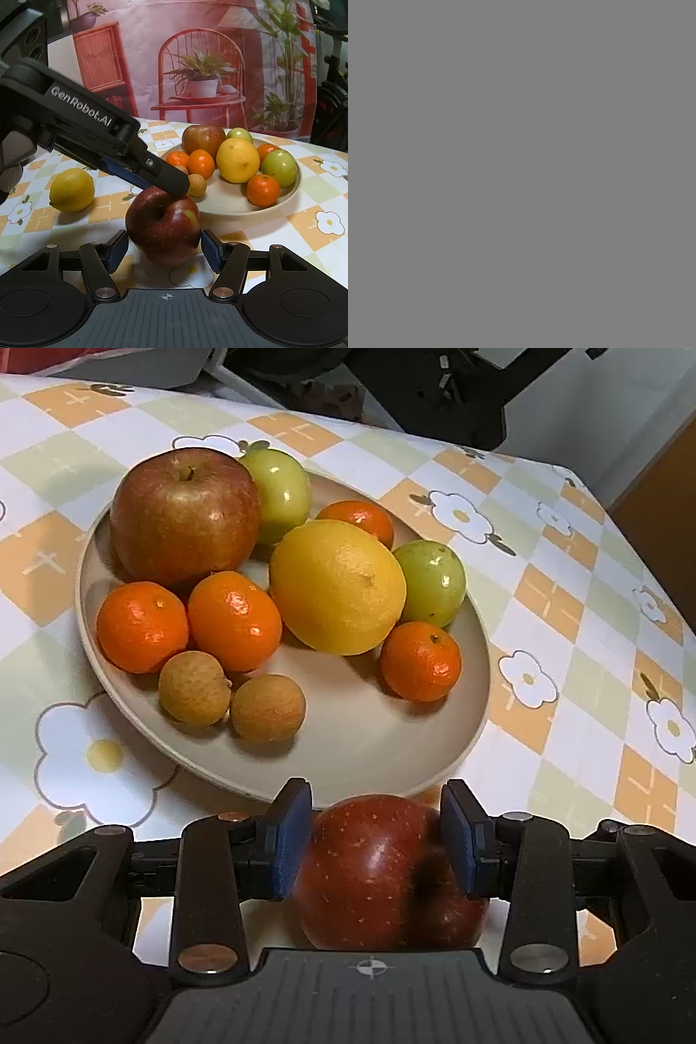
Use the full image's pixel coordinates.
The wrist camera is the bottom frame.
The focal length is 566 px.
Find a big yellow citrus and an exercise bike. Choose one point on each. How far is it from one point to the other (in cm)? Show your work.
Big yellow citrus: pixel (337, 587), depth ≈ 22.1 cm
Exercise bike: pixel (445, 348), depth ≈ 92.4 cm
Gap across the image ≈ 57.0 cm
Depth gap = 92.4 − 22.1 = 70.3 cm
Straight-line distance = √(gap across the image² + depth gap²) = √(57.0² + 70.3²) = 90.5 cm
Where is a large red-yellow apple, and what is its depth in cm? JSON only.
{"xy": [184, 518], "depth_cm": 20.3}
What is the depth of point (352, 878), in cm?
14.3
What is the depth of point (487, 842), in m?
0.11
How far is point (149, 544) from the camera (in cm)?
20.5
